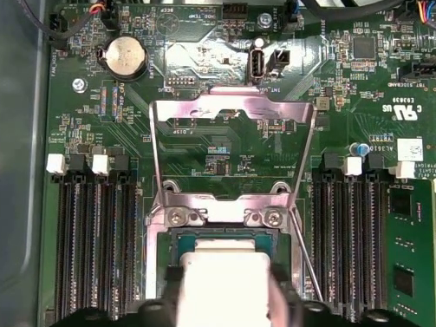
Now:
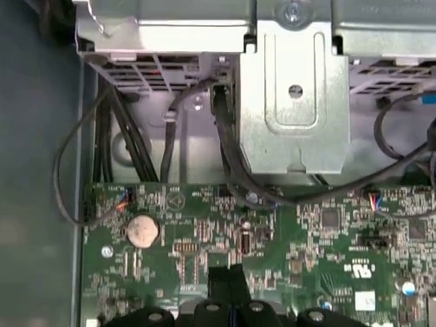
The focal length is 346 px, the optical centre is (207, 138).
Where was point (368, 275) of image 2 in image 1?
[414, 117]
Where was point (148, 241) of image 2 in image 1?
[132, 67]
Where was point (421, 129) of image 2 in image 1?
out of view
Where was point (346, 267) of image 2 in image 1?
[385, 108]
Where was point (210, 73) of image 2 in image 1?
out of view
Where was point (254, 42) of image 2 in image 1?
out of view
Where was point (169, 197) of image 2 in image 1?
[160, 20]
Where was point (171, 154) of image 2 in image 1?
out of view
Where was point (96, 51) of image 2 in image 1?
out of view
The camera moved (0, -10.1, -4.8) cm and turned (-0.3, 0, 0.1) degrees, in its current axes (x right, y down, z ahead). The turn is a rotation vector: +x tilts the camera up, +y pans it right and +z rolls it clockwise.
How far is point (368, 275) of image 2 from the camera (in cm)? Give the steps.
In image 1: (414, 117)
Lens distortion: small
Corrected for the turn = (414, 117) rotated by (0.3, 0, -0.1) degrees = (414, 115)
Shift in y = 115 − 275 = -160 px
Pixels from centre = 115 − 138 = -23 px
Depth = (focal length × move down − pixels from centre × move ahead) / shift = (346 × (-10.1) − (-23) × (-4.8)) / (-160) = (-3494.6 − 110.4) / (-160) = -3605 / (-160) = 22.5 cm
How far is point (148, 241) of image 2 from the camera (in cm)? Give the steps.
In image 1: (132, 67)
Lens distortion: small
Corrected for the turn = (132, 67) rotated by (0.3, 0, -0.1) degrees = (132, 65)
Shift in y = 65 − 241 = -176 px
Pixels from centre = 65 − 138 = -73 px
Depth = (focal length × move down − pixels from centre × move ahead) / shift = (346 × (-10.1) − (-73) × (-4.8)) / (-176) = (-3494.6 − 350.4) / (-176) = -3845 / (-176) = 21.8 cm
